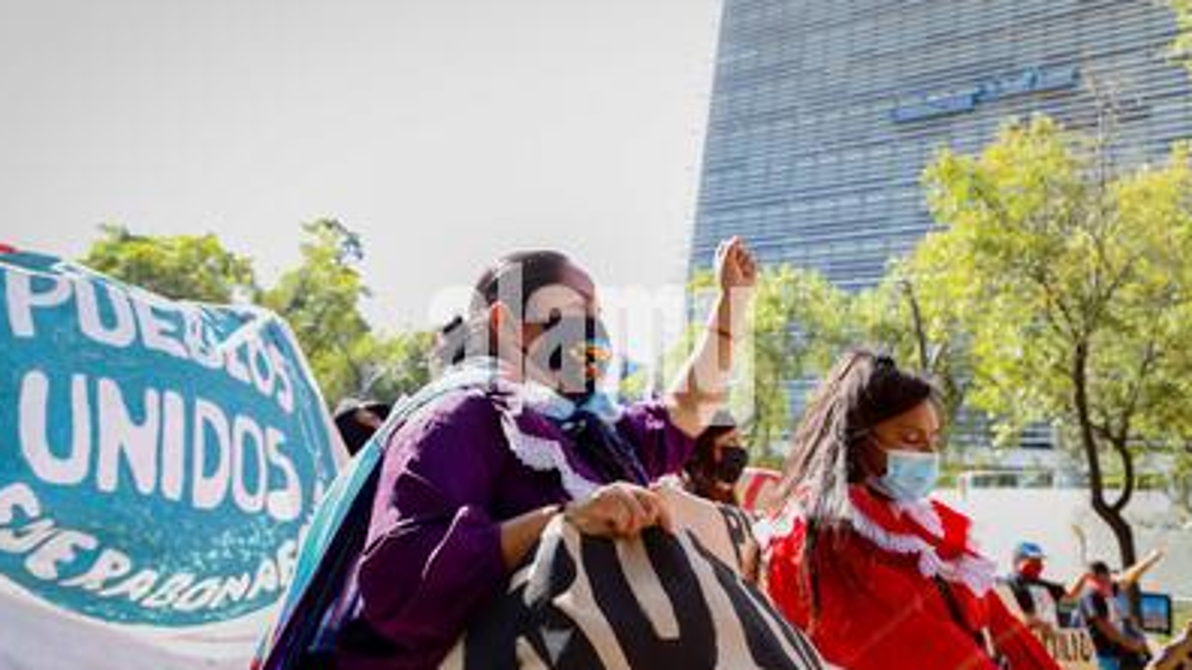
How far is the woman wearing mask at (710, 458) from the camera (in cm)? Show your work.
Endpoints: (727, 411), (708, 499)
Actual span ≈ 35.1 cm
Span in pixels = sqrt((727 - 708)^2 + (499 - 411)^2) = 90 px
Focal length ≈ 1060 px
Depth = focal length * actual span / span in pixels = 1060 * 35.1 / 90 = 413.4 cm
